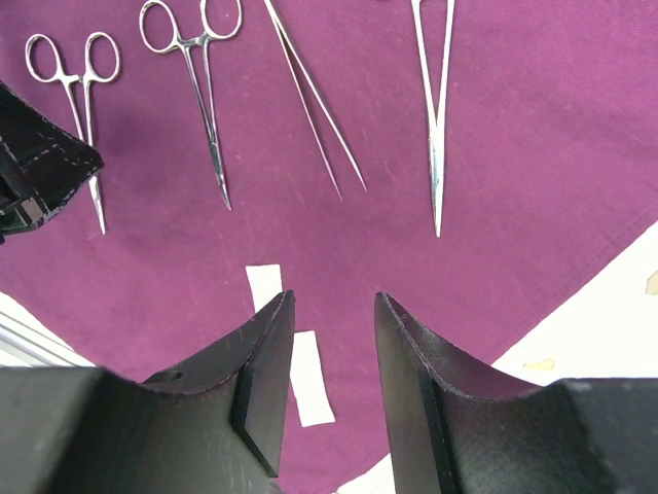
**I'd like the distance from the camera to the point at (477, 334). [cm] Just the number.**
24.9

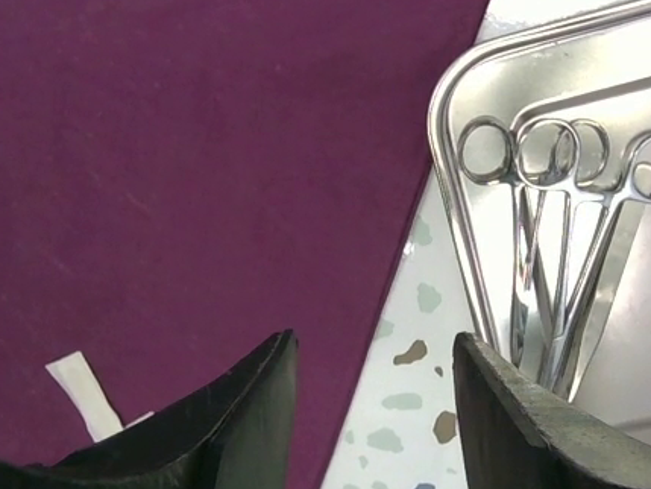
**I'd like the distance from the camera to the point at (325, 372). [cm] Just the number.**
30.5

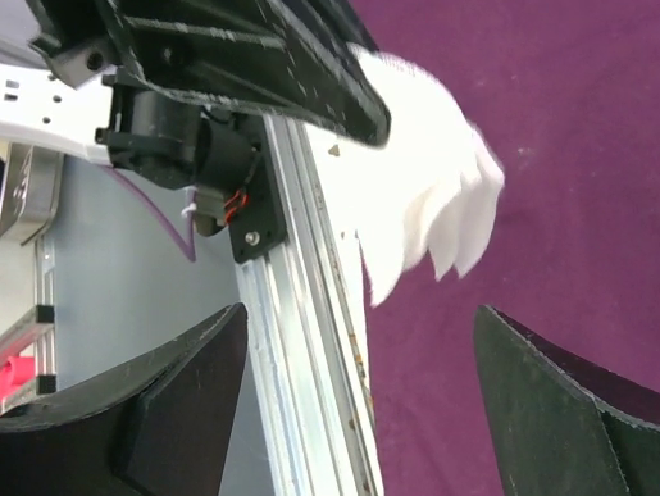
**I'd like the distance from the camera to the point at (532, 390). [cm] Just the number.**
9.4

